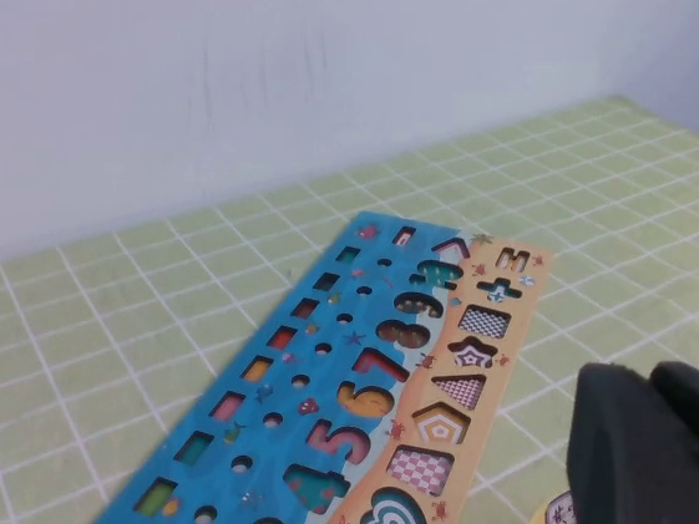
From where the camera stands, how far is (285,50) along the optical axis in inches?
29.44

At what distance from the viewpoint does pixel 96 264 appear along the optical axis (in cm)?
68.7

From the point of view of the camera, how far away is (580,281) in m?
0.65

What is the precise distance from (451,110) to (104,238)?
44.2 cm

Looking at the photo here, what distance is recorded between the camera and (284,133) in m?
0.80

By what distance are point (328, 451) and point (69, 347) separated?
23.2 centimetres

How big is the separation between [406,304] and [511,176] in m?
0.30

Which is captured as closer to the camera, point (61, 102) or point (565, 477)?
point (565, 477)

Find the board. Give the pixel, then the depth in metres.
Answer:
(329,365), 0.542 metres

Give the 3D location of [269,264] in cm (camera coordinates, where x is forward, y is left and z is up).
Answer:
(68.2, 7.2, -0.2)

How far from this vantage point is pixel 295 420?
0.49m

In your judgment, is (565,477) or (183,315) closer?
(565,477)

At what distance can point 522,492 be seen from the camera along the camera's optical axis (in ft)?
1.45

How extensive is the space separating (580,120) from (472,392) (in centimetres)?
60.9

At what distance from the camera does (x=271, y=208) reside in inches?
30.81

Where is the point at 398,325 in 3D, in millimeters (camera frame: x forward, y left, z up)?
(589, -38, -50)

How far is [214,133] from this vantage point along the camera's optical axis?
29.57 inches
